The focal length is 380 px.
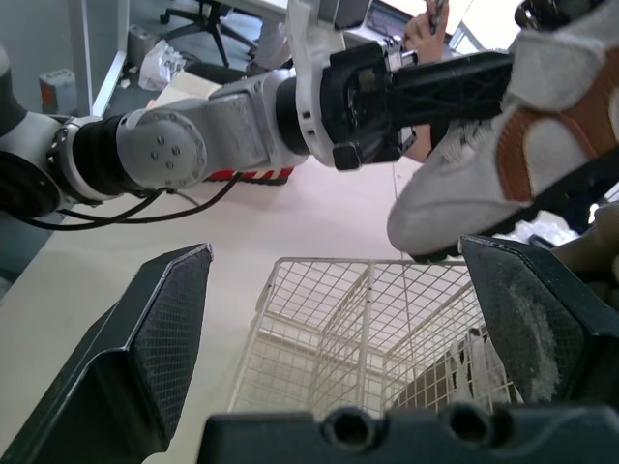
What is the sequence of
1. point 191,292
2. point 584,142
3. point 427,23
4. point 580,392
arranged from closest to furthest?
point 580,392, point 191,292, point 584,142, point 427,23

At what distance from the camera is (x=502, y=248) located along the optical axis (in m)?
0.08

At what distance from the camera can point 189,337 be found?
0.08 m

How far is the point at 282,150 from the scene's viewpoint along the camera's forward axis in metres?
0.23

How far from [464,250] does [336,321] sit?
273 millimetres

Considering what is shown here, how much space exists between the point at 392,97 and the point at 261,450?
18.2 cm

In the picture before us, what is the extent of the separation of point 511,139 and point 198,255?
0.15 meters

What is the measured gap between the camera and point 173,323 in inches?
2.95

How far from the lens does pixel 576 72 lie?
14.9 centimetres

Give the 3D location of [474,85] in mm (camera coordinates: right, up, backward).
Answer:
(75, 68, -174)

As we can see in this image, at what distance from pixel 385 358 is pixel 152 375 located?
0.36 m

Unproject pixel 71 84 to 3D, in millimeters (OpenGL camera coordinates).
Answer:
(-742, 454, -1155)

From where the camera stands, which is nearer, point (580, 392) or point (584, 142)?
point (580, 392)

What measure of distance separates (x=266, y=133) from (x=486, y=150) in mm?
121

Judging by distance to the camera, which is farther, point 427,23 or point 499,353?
point 427,23

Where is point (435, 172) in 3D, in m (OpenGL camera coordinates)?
(0.064, 0.031, -0.197)

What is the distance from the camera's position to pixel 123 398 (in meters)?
0.06

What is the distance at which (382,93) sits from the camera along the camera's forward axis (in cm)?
19.2

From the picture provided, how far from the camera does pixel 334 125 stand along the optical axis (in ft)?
0.66

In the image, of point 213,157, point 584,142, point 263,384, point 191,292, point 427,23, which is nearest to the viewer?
point 191,292

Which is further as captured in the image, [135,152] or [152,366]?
[135,152]

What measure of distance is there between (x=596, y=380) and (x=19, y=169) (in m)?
0.31

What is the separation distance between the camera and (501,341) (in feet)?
0.27
